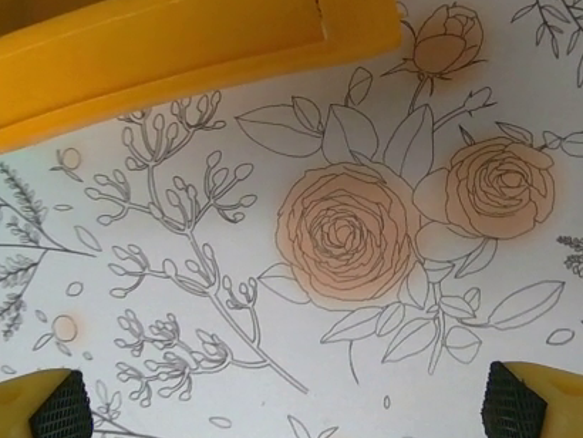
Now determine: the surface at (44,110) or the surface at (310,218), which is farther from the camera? The surface at (310,218)
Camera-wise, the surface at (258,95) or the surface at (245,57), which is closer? The surface at (245,57)
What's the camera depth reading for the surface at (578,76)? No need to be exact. 13 centimetres
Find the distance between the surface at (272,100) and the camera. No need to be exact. 15 centimetres
